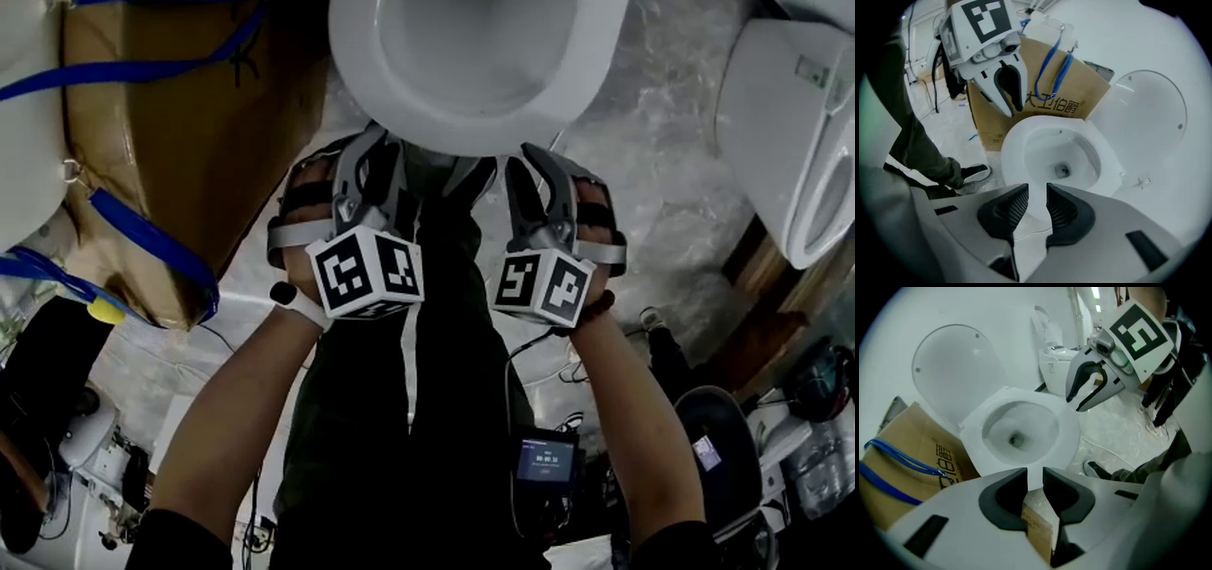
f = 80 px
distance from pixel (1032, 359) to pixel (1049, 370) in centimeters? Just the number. 23.4
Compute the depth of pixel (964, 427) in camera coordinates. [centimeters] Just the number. 32.8
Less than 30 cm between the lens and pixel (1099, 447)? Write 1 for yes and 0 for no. 0
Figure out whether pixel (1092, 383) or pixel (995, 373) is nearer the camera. pixel (995, 373)
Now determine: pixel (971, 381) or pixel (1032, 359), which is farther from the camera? pixel (1032, 359)
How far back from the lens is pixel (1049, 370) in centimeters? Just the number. 79.6
